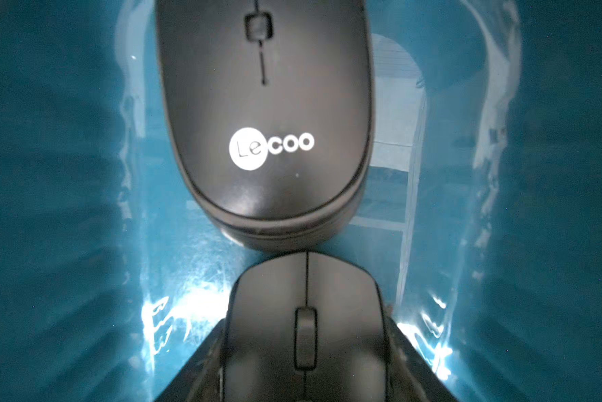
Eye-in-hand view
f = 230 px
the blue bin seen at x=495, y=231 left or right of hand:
right
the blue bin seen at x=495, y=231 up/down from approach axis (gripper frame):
up: 4.1 cm
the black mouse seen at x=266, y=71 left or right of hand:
left
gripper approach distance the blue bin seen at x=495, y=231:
1 centimetre
